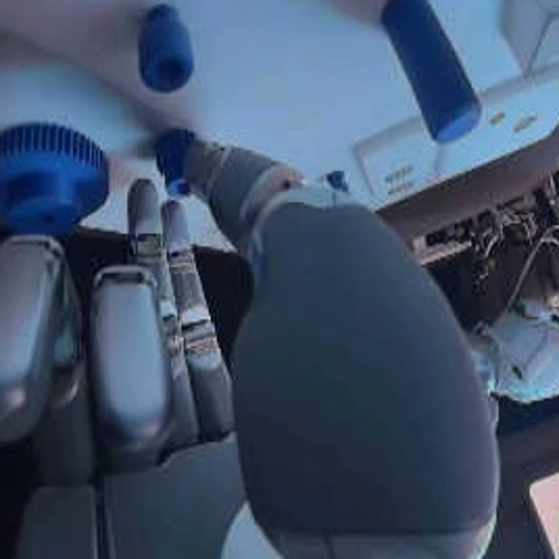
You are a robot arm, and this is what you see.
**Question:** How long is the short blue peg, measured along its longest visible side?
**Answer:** 1.9 centimetres

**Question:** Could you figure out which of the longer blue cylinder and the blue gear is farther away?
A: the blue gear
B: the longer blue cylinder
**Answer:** A

